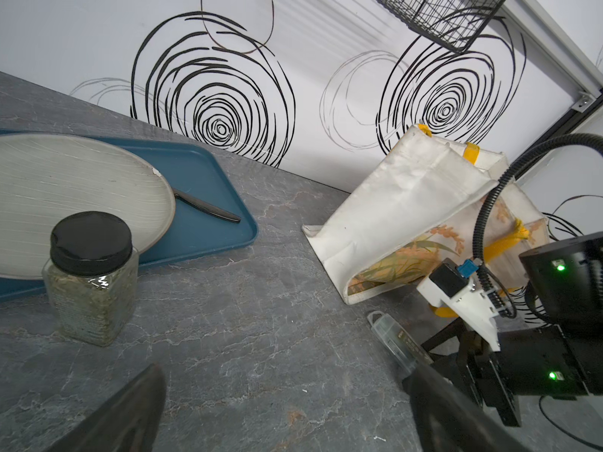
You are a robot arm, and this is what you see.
Depth estimate for the spot at pixel (16,222), please. -> 22.3 centimetres.
Say whether the spot at pixel (66,346) sits closer to the lens than the spot at pixel (568,41) does. -> Yes.
How far from the camera would you say the spot at pixel (11,149) is? -> 26.0 centimetres.
Looking from the camera, how much further away is the spot at pixel (72,74) than the spot at pixel (83,189)? -> 13.1 centimetres.
Report the depth value at the spot at pixel (340,43). -> 47.3 centimetres.
